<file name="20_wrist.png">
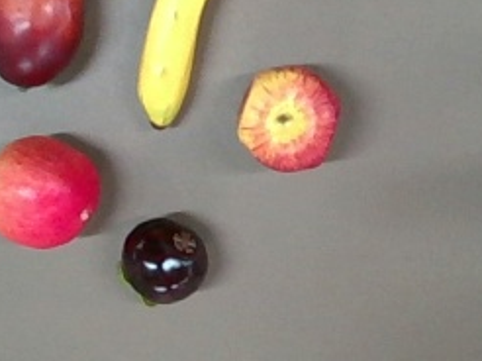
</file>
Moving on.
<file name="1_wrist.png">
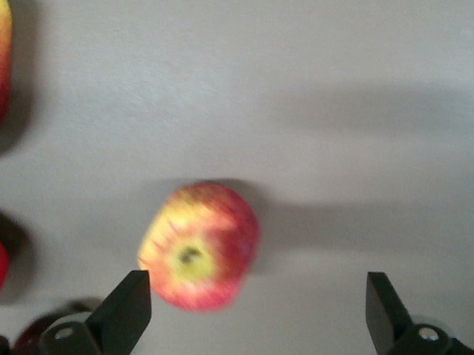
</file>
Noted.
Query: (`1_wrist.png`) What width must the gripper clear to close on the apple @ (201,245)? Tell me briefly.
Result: The apple @ (201,245) measures 6.1 centimetres across.
